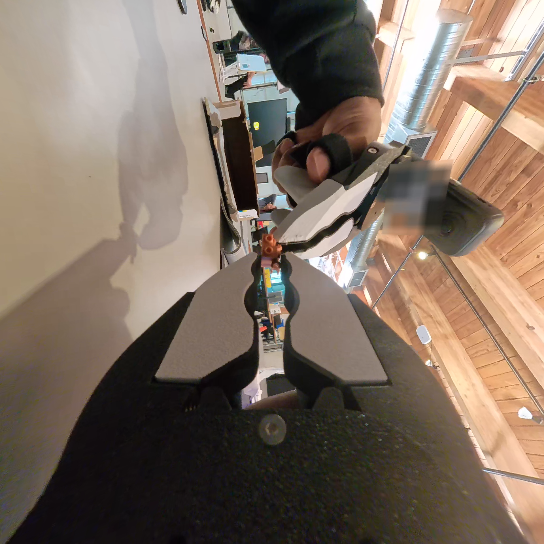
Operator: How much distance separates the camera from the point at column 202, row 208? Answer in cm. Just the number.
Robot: 33
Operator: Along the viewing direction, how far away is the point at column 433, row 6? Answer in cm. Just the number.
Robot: 227
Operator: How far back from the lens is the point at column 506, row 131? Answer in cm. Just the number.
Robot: 229
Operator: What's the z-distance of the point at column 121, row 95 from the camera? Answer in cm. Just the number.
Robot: 16
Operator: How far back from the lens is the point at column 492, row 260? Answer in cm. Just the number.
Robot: 256
